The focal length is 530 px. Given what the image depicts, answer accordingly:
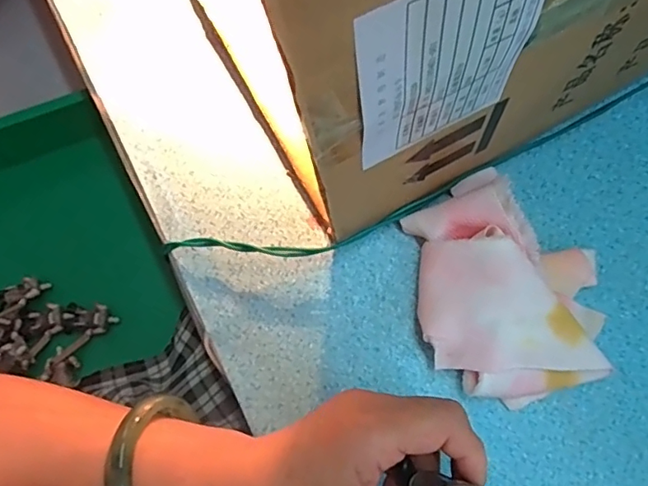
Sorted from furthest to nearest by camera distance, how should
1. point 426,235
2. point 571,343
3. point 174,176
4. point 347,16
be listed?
1. point 174,176
2. point 426,235
3. point 571,343
4. point 347,16

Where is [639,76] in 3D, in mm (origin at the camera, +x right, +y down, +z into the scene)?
(218, -115, 357)

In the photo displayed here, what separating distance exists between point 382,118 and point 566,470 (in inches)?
9.97

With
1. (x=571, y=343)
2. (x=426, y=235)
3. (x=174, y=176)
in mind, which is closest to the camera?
(x=571, y=343)

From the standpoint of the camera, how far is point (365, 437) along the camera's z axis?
23.9 cm

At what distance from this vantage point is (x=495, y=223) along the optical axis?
32.4cm

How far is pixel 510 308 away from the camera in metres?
0.311

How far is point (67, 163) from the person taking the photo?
706 millimetres

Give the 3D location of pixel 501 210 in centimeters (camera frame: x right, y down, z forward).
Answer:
(10.8, -2.0, 32.1)

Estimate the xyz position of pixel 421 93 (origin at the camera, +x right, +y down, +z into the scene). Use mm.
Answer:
(40, -61, 216)

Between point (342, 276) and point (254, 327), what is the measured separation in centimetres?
6.8

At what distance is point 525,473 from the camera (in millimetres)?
325

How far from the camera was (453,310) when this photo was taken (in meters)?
0.322

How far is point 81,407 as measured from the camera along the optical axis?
300 millimetres

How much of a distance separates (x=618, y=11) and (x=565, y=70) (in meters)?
0.041

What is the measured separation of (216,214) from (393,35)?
23.6 centimetres

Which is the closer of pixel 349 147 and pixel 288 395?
pixel 349 147

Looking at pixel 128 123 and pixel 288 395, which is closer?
pixel 288 395

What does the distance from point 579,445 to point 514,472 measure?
0.045 metres

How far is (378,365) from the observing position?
34.9 centimetres

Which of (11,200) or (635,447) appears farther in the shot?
(11,200)

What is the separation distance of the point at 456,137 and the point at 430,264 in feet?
0.290

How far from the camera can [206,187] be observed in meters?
0.391
